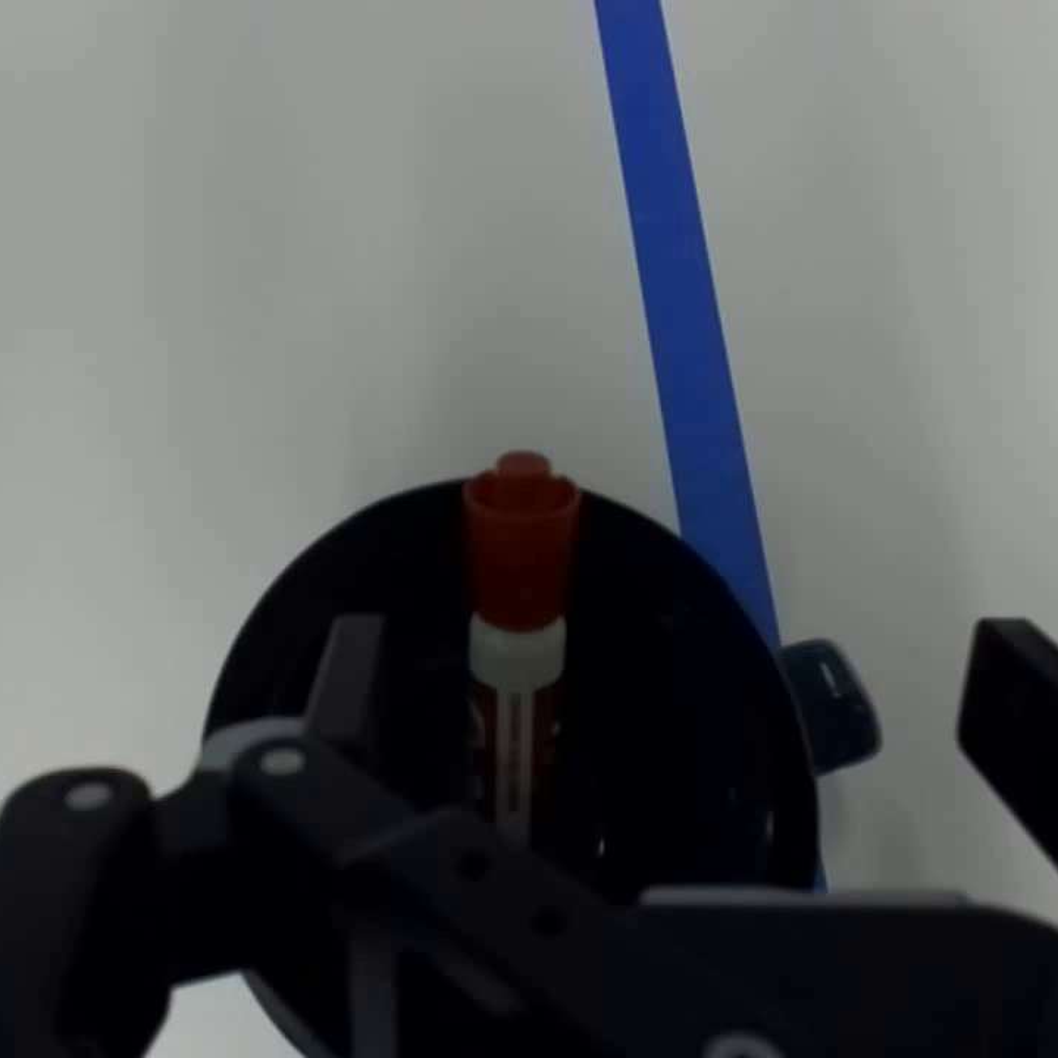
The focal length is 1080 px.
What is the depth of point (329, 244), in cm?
30.3
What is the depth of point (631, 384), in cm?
30.7
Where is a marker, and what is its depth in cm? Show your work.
Pixel: (516, 497)
Edge pixels: (469, 647), (565, 647)
Size in pixels = 565 − 469 = 96 px
True size ≈ 1.6 cm
Distance from the camera = focal length × true size ÷ size in pixels = 1080 × 1.6 ÷ 96 = 18.0 cm
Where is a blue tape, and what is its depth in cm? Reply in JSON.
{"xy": [713, 490], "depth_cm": 30.1}
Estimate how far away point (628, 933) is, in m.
0.082
